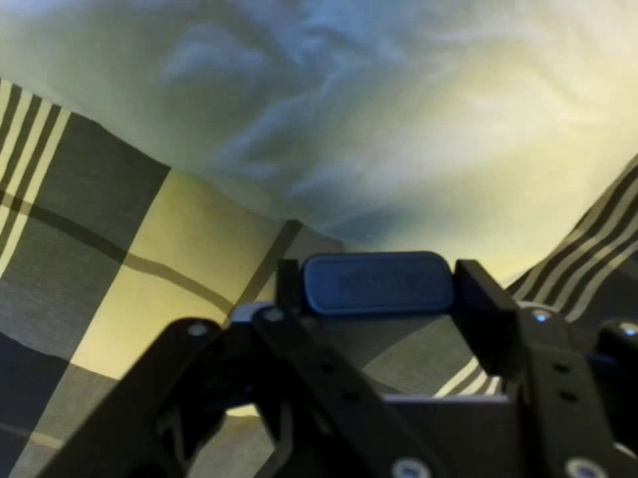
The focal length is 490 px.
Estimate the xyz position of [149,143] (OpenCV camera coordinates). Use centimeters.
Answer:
(-7.5, -4.2, 21.0)

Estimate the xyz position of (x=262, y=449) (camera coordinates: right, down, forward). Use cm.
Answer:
(-4.0, 14.8, 34.1)

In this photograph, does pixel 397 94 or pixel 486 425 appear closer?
pixel 486 425

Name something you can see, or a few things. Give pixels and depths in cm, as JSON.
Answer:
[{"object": "pillow", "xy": [388, 119], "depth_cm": 19.5}, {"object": "remote", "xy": [377, 285], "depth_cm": 15.0}]

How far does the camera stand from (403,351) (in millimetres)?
318

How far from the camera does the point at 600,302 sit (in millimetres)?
310

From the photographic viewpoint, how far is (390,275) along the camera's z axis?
0.499 feet

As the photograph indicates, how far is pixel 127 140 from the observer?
21.7cm

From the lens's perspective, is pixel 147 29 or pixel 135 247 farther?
pixel 135 247

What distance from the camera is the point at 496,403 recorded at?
9.8 cm

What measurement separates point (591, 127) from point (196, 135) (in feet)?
0.534

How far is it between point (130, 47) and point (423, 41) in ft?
0.352

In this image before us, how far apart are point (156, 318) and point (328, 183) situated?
15.7 cm

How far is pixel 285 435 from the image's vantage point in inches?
4.13

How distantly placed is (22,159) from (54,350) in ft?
0.404

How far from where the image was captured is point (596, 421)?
0.084 metres

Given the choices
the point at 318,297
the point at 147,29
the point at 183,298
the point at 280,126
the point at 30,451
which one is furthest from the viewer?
the point at 30,451

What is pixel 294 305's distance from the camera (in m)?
0.133
